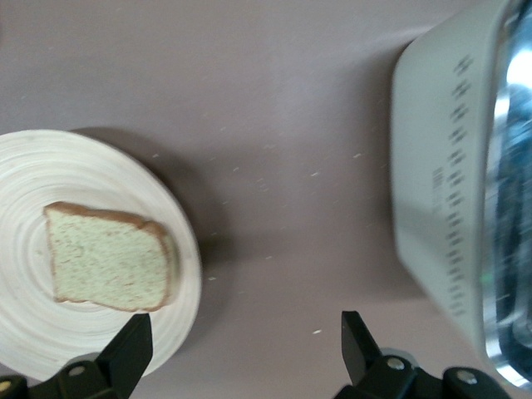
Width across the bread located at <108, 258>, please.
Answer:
About 14.4 cm, judging by the image.
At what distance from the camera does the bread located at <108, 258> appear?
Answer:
34.0 cm, roughly.
